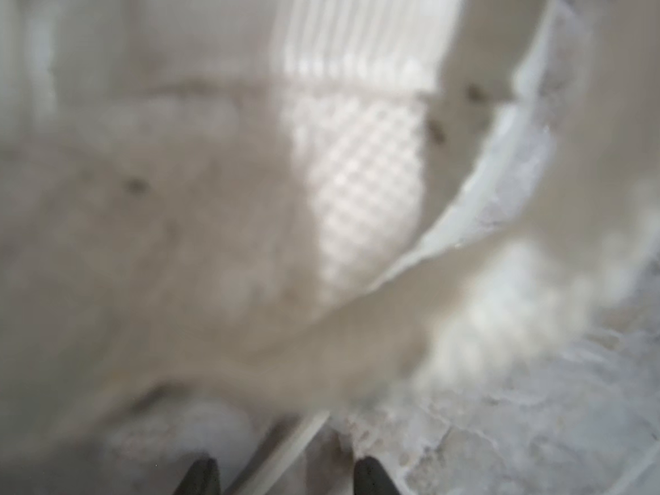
From where this photo was taken, how far away is the surface at (558, 111)? Use mm. A rough figure will do. Leave out the unit.
=> 93
Next: the surface at (549, 13) or the surface at (626, 438), which is closer to the camera?
=> surface at (549, 13)
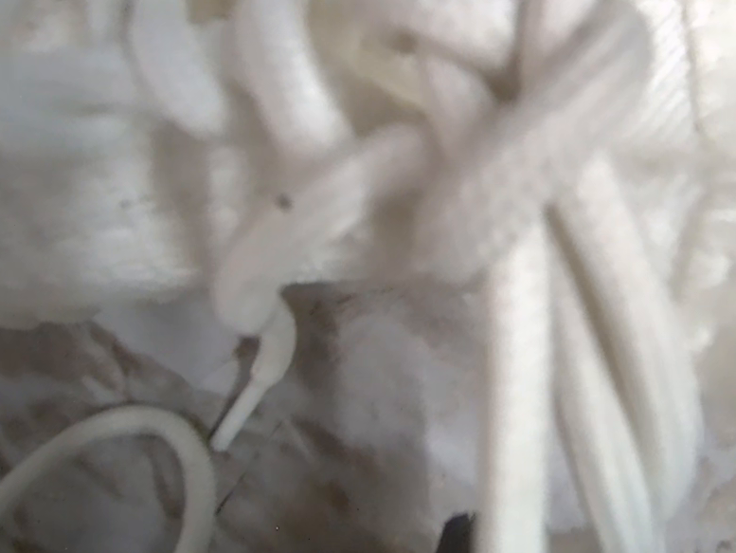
From where this photo was taken, how far away is the surface at (266, 334)? Use mm. A rough figure will do. Leave out the unit.
=> 123
